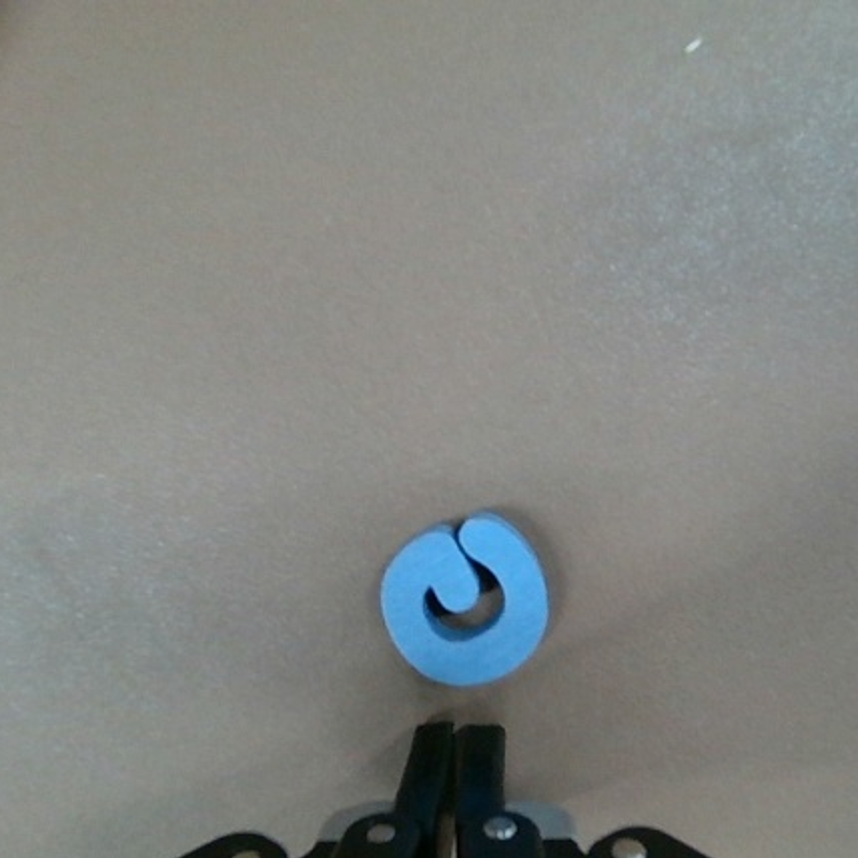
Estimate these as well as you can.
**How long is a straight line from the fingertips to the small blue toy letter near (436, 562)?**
It measures 5 cm.

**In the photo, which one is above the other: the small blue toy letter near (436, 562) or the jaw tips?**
In the photo, the small blue toy letter near (436, 562) is above the jaw tips.

